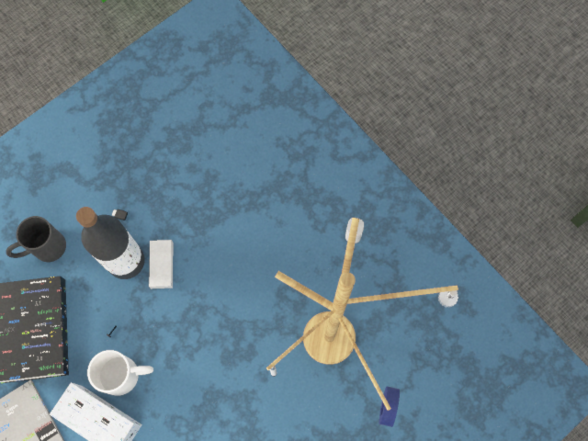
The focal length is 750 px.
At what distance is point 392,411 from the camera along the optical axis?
1.09 m

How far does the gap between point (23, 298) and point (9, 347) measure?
96 mm

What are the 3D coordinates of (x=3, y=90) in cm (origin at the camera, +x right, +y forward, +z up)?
(-95.5, 245.5, 42.7)

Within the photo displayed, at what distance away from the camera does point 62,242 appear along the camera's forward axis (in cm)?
147.1

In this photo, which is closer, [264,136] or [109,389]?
[109,389]

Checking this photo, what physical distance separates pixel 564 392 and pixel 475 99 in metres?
1.26

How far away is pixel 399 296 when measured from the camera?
42.86 inches

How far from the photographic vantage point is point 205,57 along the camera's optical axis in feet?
5.33

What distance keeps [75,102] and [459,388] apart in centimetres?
98.0

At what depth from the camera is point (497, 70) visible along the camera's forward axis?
247.6 cm

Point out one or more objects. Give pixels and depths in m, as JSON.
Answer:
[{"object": "mug", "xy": [114, 373], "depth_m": 1.421}, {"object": "box", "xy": [161, 264], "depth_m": 1.466}]

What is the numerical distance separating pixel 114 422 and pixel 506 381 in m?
0.73

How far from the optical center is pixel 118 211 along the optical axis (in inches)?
59.39

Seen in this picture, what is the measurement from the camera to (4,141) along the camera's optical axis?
1566mm

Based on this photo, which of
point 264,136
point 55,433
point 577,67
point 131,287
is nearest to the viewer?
point 55,433

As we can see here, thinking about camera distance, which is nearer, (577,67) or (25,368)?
(25,368)

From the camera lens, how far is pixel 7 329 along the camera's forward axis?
1.42m

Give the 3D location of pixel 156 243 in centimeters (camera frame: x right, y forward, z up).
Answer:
(-27.2, 147.8, -4.5)
